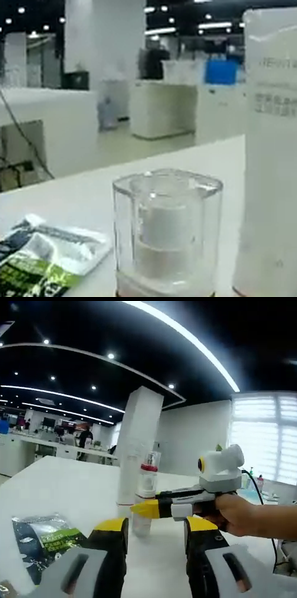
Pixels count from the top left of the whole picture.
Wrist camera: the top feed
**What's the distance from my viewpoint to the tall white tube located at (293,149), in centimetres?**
12.5 centimetres

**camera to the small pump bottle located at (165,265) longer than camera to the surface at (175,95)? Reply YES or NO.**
NO

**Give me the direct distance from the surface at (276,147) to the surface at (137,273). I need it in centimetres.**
8.7 centimetres

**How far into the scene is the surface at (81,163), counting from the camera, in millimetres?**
2056 millimetres

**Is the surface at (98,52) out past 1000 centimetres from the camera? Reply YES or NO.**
NO

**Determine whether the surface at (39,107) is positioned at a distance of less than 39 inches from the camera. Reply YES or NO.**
NO

